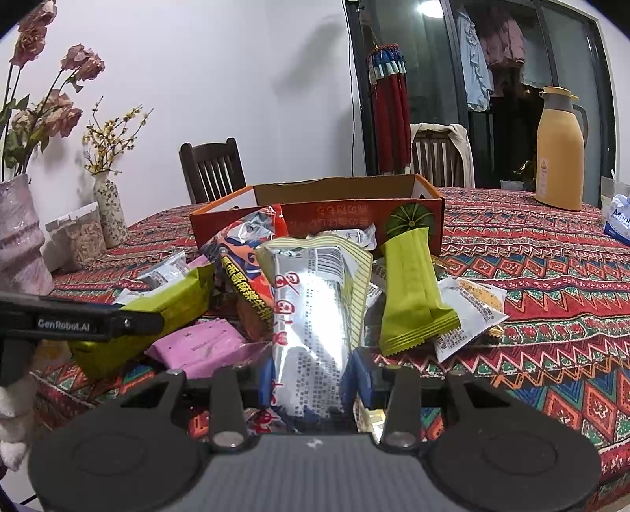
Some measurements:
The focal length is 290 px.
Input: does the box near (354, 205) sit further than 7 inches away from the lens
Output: Yes
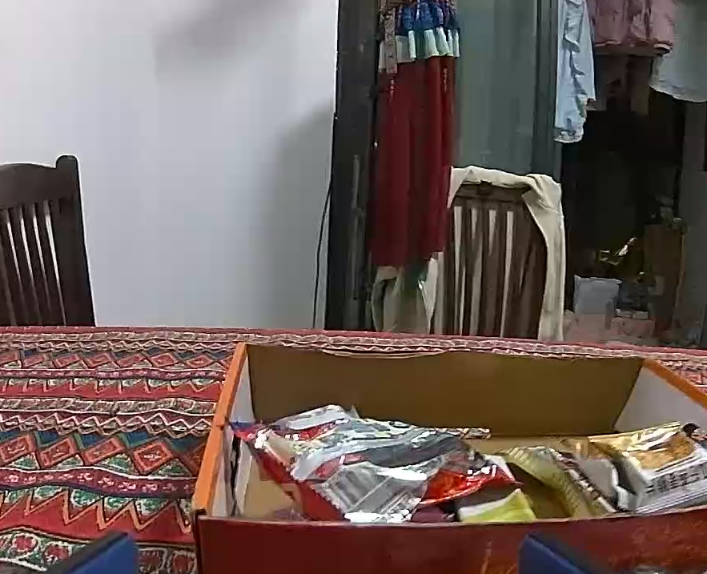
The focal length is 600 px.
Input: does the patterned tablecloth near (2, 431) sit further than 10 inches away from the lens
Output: Yes
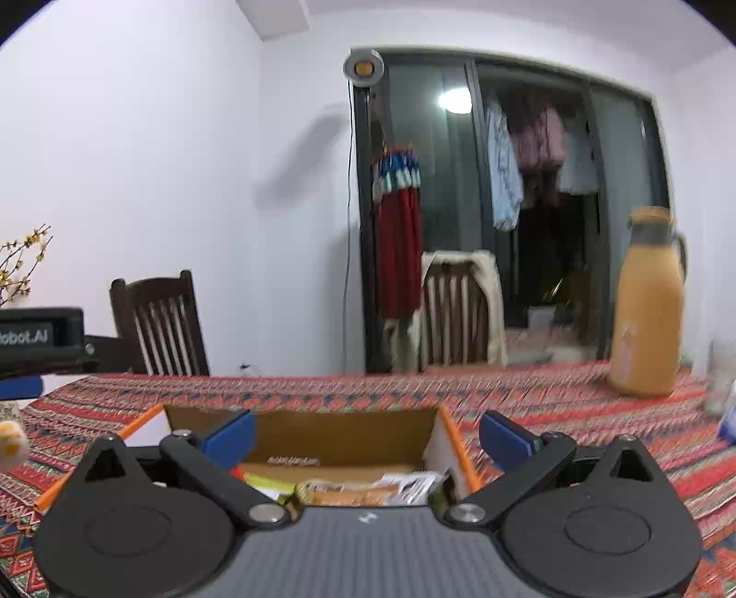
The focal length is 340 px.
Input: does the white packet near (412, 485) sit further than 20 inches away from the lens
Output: No
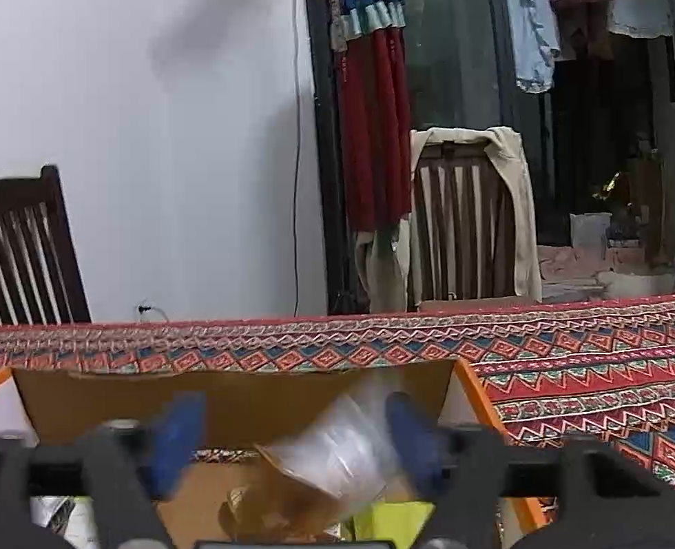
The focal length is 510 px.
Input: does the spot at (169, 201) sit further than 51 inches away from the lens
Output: Yes
